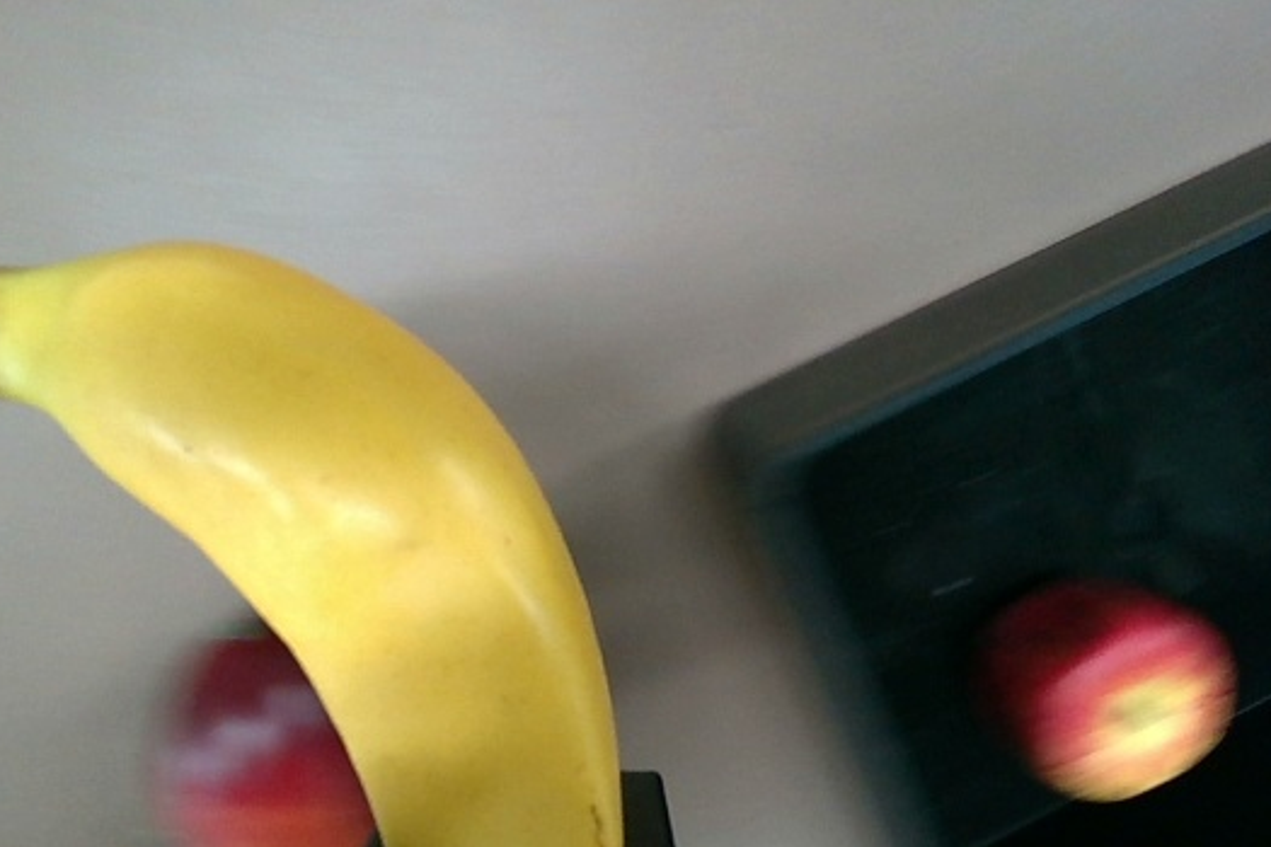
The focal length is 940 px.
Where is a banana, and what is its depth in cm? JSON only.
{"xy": [388, 557], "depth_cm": 11.8}
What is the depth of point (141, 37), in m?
0.279
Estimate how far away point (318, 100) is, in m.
0.290
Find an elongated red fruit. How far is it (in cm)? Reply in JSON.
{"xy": [240, 765], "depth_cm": 27.7}
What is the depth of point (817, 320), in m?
0.330
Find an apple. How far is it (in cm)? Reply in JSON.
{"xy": [1107, 686], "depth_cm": 30.9}
